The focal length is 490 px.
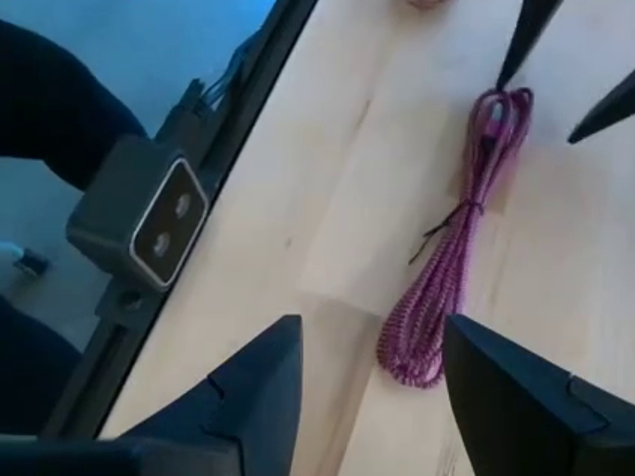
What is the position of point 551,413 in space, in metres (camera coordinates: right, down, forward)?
(0.031, 0.023, 0.062)

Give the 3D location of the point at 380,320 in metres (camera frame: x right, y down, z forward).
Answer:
(0.029, 0.037, 0.218)

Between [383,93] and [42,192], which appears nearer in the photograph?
[383,93]

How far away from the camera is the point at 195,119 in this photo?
0.715 ft

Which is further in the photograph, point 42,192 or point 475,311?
point 42,192

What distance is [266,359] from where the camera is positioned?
0.264 ft

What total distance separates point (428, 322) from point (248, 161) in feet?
0.390

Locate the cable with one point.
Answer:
[460,265]

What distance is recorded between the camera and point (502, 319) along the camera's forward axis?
0.716 ft

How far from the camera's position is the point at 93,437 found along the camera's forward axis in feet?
0.654

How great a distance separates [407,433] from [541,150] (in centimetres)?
16.1

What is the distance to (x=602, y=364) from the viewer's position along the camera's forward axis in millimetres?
211

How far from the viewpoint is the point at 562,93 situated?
0.270 meters

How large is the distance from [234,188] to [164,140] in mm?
48

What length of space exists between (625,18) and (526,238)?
17.1cm

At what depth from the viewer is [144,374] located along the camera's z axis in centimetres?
20.8

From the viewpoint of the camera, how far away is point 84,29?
3.637ft
